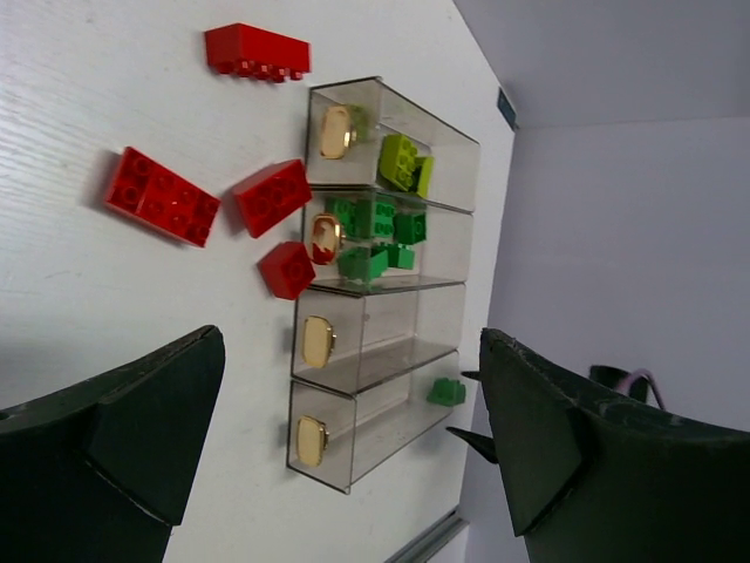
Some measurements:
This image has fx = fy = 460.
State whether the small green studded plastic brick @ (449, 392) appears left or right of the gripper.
right
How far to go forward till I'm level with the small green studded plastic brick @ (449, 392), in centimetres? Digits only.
17.3
